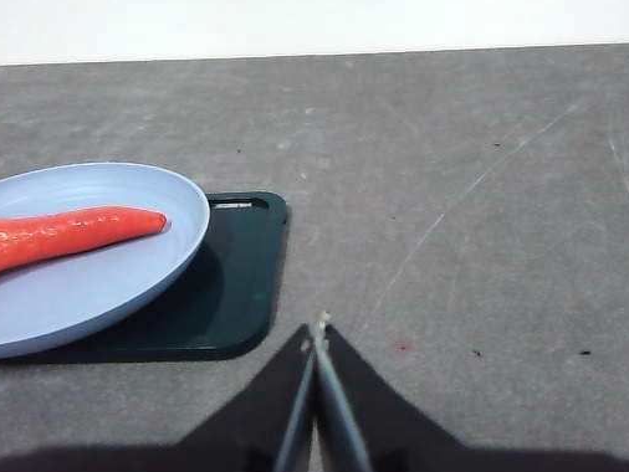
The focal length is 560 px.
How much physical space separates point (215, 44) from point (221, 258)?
0.465 m

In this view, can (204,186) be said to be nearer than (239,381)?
No

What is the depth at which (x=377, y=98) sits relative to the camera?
59.0cm

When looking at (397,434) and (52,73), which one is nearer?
(397,434)

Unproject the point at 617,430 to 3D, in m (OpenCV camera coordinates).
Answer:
(0.131, 0.084, 0.244)

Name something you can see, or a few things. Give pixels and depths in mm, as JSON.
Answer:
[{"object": "carrot", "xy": [32, 242], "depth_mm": 338}, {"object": "plate", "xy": [96, 295], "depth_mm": 328}]

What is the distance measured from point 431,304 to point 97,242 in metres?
0.211

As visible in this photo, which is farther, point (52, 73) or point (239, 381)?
point (52, 73)

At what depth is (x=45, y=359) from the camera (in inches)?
11.76

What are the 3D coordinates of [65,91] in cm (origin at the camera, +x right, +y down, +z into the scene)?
(-29.2, -17.0, 66.0)

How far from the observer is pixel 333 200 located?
419 mm

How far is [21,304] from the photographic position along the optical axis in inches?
12.77

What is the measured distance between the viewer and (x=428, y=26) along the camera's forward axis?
2.311 ft

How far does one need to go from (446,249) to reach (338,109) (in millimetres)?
257

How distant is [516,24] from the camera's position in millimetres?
697

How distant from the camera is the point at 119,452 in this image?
58 millimetres

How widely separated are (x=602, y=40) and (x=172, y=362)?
67.1 cm

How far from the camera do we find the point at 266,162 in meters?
0.480
